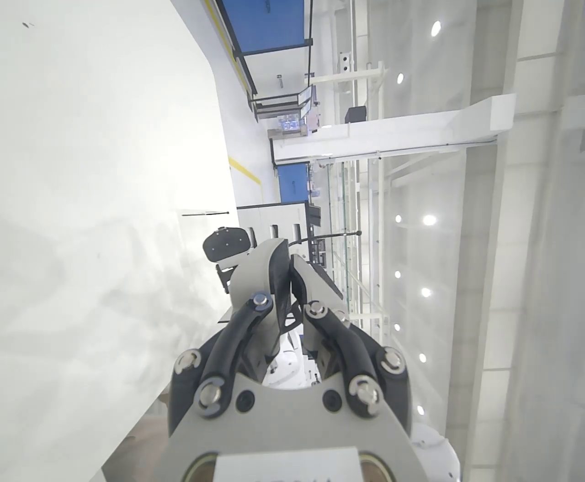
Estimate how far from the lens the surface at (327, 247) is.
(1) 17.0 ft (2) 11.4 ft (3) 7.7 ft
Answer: (1)
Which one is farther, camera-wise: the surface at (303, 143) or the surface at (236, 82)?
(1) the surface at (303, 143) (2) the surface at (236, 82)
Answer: (1)
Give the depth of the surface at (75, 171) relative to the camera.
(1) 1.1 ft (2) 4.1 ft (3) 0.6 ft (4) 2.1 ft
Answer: (3)
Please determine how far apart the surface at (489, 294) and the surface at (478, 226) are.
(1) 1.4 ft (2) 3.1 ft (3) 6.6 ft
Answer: (2)
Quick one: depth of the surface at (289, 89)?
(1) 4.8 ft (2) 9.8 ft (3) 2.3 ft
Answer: (2)
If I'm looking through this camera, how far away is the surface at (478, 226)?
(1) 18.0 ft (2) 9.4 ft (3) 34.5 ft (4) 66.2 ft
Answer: (2)
